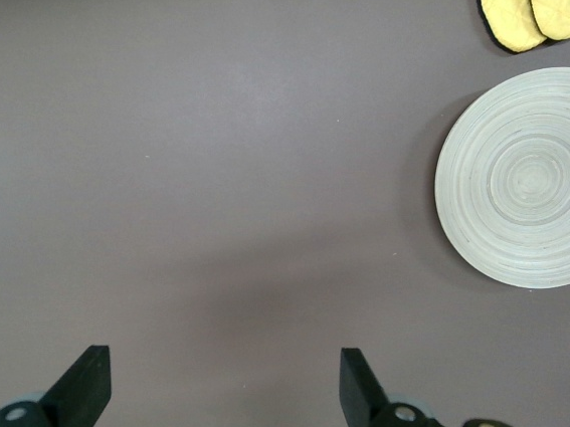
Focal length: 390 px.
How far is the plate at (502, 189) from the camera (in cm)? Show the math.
Physical size ≈ 27.7 cm
Opposite edges: (502, 83), (502, 281)
Apparent size = 281 - 83 = 198 px
Distance from the camera = focal length * physical size / apparent size = 390 * 27.7 / 198 = 54.6 cm
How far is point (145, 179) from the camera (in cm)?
57.5
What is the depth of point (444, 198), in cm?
54.5
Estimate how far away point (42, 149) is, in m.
0.576
